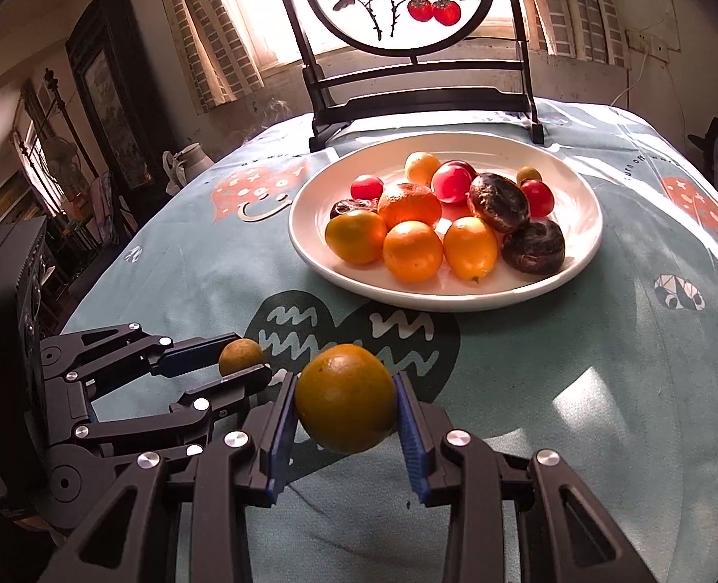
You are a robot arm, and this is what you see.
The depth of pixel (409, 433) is 3.4 inches.
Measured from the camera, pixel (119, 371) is 4.8 inches away.
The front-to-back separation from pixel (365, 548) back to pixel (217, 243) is 8.3 inches.
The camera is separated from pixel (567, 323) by 5.9 inches.
